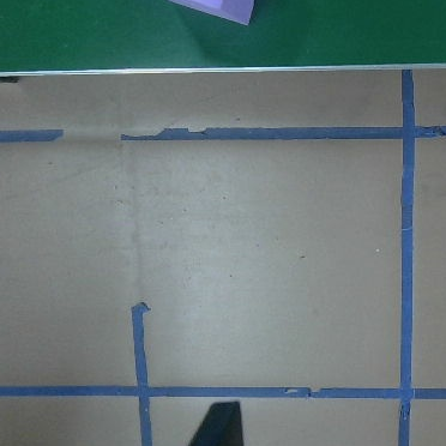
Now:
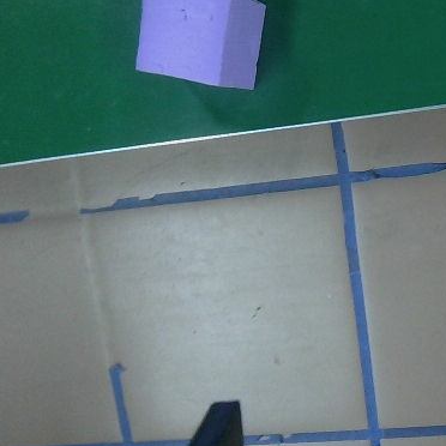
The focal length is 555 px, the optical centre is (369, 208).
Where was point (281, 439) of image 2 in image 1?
[309, 393]
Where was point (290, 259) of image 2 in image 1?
[342, 209]
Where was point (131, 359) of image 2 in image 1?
[157, 298]
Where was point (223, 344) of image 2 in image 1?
[259, 291]
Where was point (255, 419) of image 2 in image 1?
[284, 371]
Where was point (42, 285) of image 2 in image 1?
[68, 213]
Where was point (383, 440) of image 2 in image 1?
[413, 400]
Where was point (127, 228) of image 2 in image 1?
[171, 160]
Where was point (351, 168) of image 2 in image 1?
[417, 122]
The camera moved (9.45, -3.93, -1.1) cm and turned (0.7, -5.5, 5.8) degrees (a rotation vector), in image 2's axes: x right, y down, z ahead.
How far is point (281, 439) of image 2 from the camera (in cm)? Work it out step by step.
In image 1: (309, 393)
Lens distortion: small
Corrected for the turn = (309, 393) rotated by (-0.7, 5.5, -5.8) degrees = (382, 402)
Parallax in x = 382 - 281 = 101 px
Pixels from centre = 382 - 369 = 13 px
Depth = (focal length * move right - pixels from centre * move ahead) / parallax = (555 * 9.45 - 13 * (-1.1)) / 101 = (5244.75 - (-14.3)) / 101 = 5259.05 / 101 = 52.1 cm
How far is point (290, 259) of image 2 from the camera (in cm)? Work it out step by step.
In image 1: (342, 209)
Lens distortion: small
Corrected for the turn = (342, 209) rotated by (-0.7, 5.5, -5.8) degrees = (396, 216)
Parallax in x = 396 - 290 = 106 px
Pixels from centre = 396 - 369 = 27 px
Depth = (focal length * move right - pixels from centre * move ahead) / parallax = (555 * 9.45 - 27 * (-1.1)) / 106 = (5244.75 - (-29.7)) / 106 = 5274.45 / 106 = 49.8 cm
